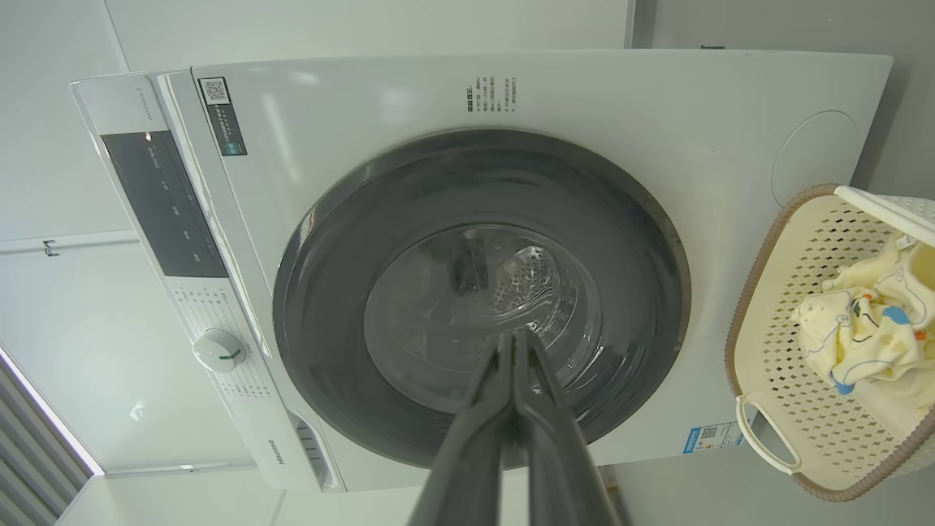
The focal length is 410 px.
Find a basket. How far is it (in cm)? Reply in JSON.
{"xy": [832, 230], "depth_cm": 42.4}
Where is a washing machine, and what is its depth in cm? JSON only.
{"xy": [395, 206], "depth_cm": 38.7}
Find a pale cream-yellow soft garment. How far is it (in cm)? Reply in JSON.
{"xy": [886, 334], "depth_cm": 34.0}
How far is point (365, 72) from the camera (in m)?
0.351
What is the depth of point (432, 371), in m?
0.556
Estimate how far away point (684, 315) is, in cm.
47.8
